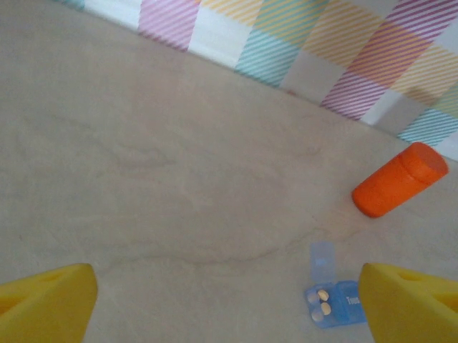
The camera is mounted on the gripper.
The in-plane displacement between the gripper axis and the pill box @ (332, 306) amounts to 108 millimeters right and 173 millimeters down.
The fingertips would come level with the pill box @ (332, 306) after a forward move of 125 millimeters.
